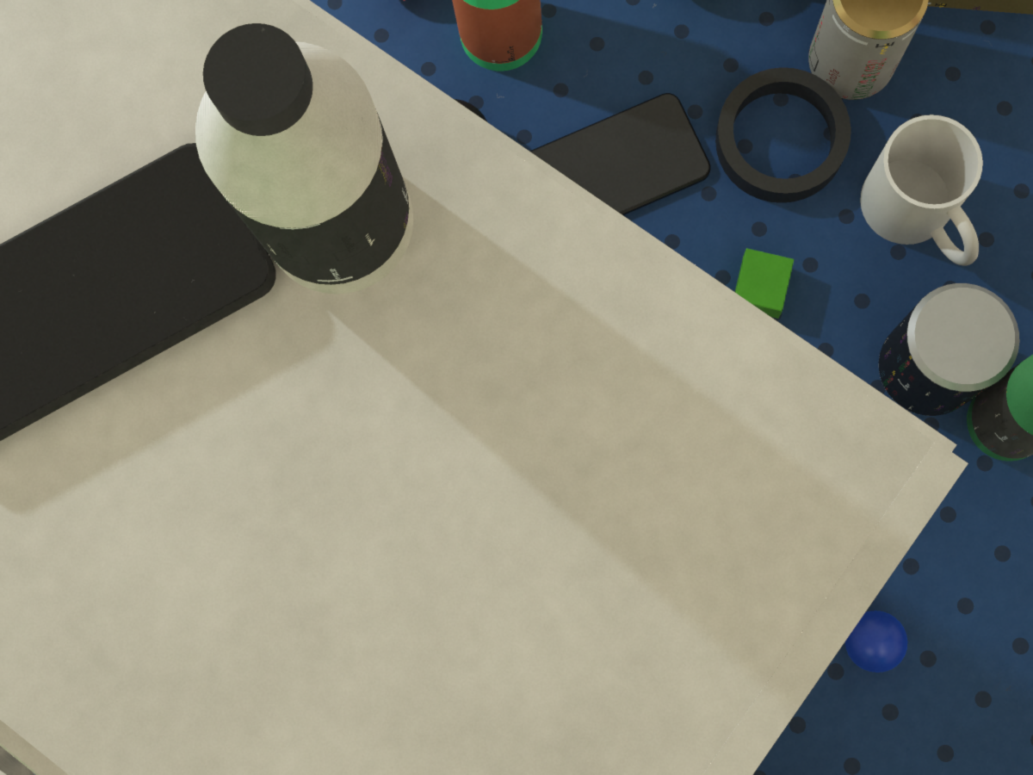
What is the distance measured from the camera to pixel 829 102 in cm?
112.3

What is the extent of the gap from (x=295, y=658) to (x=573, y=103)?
0.692 meters

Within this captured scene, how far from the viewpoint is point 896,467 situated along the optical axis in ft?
1.831

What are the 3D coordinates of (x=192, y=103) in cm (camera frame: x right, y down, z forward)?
(-12.9, -11.3, 59.7)

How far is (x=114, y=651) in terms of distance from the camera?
0.559m

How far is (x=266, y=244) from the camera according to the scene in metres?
0.528

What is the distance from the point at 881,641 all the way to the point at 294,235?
0.663 metres

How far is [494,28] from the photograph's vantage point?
1.087 metres

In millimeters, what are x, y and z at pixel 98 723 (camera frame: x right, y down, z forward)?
(-154, 124, 555)

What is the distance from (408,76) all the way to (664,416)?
0.169m

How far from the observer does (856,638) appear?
3.413 ft

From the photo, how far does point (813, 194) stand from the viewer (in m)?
1.134

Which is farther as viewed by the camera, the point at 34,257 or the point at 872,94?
the point at 872,94

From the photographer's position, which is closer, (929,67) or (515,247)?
(515,247)

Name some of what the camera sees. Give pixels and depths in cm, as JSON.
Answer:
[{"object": "can", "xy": [949, 350], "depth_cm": 99.8}]

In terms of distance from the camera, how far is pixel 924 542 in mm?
1085

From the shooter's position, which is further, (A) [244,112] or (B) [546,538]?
(B) [546,538]

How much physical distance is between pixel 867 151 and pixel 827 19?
0.398 feet
